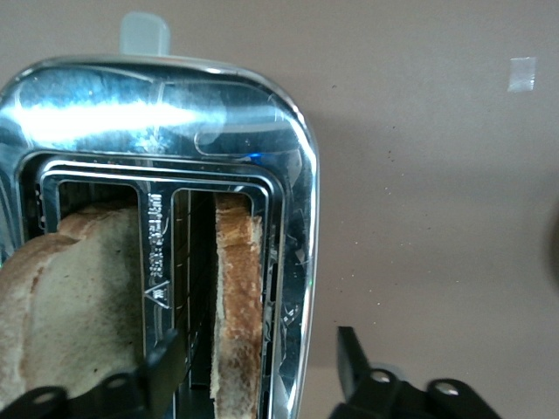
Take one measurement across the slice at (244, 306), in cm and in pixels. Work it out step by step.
True span ≈ 1.7 cm
Opposite edges: (216, 306), (261, 307)
Apparent span = √((261 - 216)² + (307 - 306)²) = 45 px
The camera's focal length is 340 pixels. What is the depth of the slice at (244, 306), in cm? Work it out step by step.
Distance = focal length × true span / apparent span = 340 × 1.7 / 45 = 12.8 cm
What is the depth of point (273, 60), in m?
0.308
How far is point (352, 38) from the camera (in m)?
0.305
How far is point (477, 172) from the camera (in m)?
0.337
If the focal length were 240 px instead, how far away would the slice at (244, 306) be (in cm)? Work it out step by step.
Distance = focal length × true span / apparent span = 240 × 1.7 / 45 = 9.1 cm
